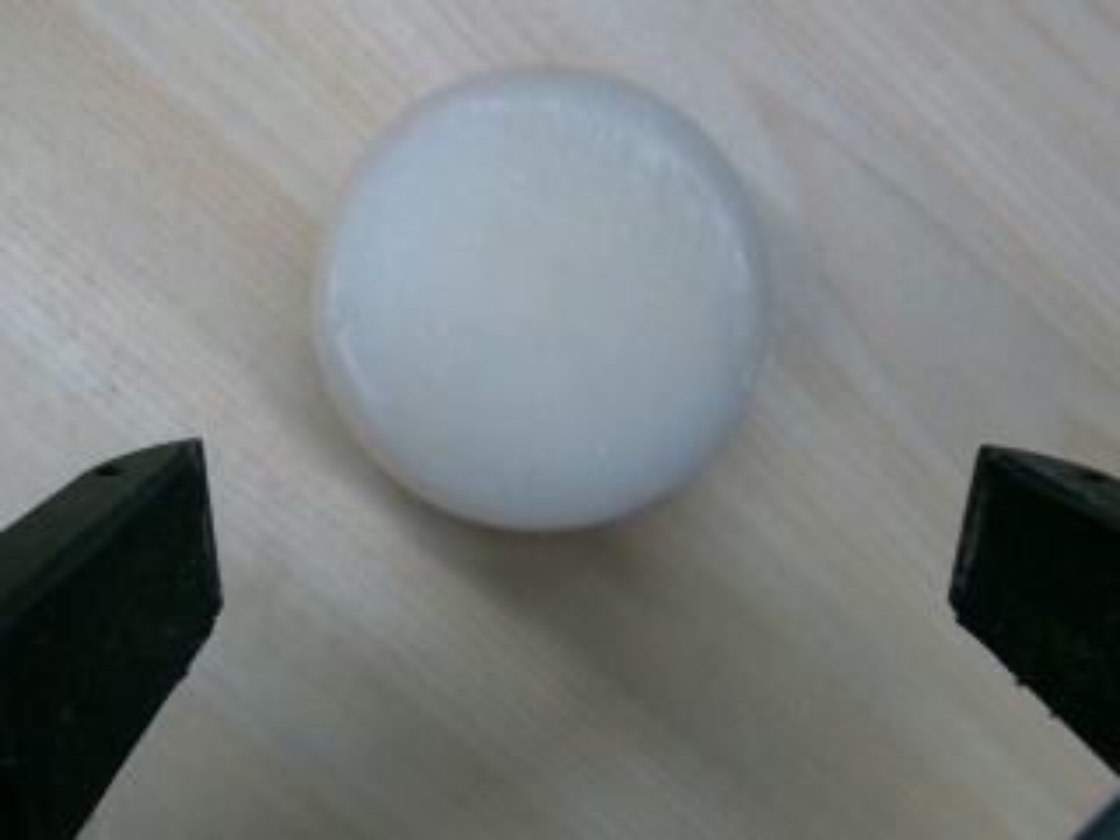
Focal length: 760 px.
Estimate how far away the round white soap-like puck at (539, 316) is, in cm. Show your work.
True span ≈ 6.8 cm
Edges: (539, 68), (539, 530)
Apparent span = 530 − 68 = 462 px
Depth = focal length × true span / apparent span = 760 × 6.8 / 462 = 11.2 cm
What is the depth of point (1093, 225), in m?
0.14
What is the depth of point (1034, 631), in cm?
7.8
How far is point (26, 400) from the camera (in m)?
0.14
